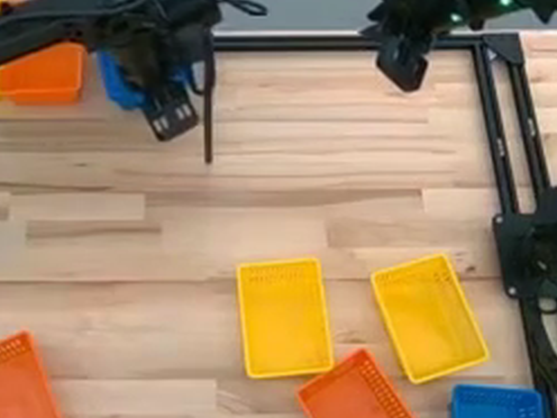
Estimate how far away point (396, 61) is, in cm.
69.9
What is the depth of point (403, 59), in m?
0.705
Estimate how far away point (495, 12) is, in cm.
66.8
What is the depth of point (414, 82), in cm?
71.3
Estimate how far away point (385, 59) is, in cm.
70.1
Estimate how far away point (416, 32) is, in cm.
72.7
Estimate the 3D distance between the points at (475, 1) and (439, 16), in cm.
4.5
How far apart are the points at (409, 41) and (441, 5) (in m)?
0.045
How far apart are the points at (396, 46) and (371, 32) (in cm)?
8.4
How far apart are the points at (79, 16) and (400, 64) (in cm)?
31.5
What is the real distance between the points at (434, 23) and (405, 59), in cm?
5.1
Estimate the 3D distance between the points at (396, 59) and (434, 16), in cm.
6.1
